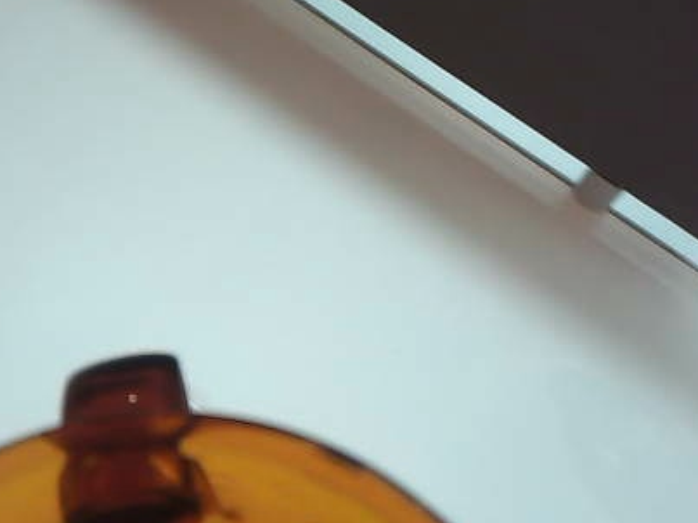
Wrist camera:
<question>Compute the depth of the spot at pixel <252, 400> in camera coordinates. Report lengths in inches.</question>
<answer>11.7</answer>
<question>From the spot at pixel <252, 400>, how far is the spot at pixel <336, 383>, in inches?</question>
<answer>1.5</answer>
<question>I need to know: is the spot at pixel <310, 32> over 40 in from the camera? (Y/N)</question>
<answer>N</answer>
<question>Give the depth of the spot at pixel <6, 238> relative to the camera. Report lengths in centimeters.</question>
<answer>30.4</answer>
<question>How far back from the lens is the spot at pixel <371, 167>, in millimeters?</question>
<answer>422</answer>
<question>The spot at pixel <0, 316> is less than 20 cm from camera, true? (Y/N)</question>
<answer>N</answer>
